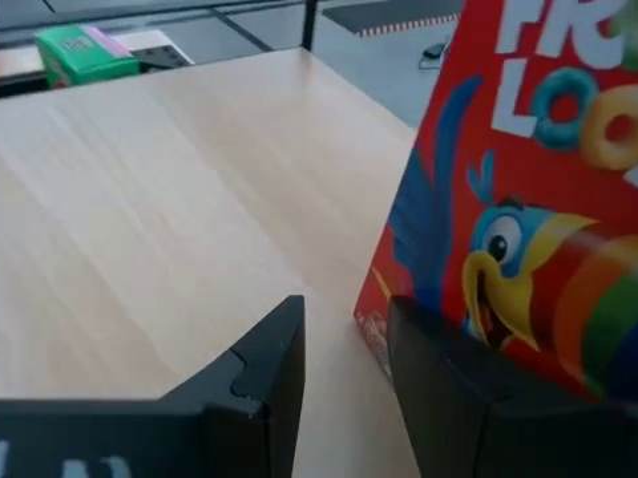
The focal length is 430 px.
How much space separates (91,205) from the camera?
0.518 ft

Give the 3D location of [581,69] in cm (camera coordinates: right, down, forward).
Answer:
(4.0, -2.6, 6.7)

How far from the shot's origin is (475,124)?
0.085m

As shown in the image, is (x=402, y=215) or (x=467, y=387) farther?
(x=402, y=215)

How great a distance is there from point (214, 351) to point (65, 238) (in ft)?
0.227

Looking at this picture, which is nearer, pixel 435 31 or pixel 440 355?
pixel 440 355

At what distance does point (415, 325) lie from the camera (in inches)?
3.36

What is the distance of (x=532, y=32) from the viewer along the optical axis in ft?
0.238

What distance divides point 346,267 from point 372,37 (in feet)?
10.032

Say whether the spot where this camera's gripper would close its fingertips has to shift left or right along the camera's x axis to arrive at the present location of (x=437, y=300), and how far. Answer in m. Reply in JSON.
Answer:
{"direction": "right", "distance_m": 0.019}

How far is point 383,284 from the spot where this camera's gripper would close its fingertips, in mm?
16

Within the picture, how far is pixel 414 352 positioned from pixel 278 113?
0.165m

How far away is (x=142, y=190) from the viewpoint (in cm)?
16.7

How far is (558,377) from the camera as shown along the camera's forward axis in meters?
0.073

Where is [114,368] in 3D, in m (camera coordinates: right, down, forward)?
(-0.056, 0.036, 0.116)

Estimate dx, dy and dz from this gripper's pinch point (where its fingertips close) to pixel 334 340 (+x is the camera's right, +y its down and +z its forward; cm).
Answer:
(-0.3, 1.2, 2.3)

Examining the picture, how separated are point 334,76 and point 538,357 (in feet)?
0.712

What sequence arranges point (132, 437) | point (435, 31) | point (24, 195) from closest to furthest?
point (132, 437) → point (24, 195) → point (435, 31)

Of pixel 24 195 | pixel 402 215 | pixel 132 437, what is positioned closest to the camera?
pixel 132 437

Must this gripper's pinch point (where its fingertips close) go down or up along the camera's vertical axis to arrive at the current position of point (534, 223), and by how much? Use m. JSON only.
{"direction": "up", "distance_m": 0.022}

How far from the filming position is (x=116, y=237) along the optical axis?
149mm

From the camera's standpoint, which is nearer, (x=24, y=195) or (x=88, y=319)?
(x=88, y=319)

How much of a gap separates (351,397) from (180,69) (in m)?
0.199

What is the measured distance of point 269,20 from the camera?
2.871 metres

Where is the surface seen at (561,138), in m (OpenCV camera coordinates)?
(0.039, -0.016, 0.071)

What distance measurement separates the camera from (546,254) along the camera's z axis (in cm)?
7.4

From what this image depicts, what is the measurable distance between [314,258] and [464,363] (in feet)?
0.294
